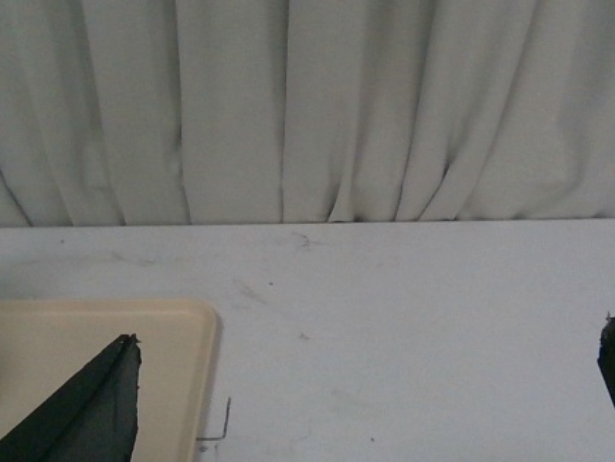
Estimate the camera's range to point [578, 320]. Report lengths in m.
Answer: about 0.488 m
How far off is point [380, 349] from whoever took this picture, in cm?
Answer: about 46.0 cm
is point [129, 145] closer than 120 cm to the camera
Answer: yes
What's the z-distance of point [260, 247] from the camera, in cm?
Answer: about 58.3 cm
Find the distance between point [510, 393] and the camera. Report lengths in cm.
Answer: about 42.1 cm
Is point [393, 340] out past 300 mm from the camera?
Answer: yes
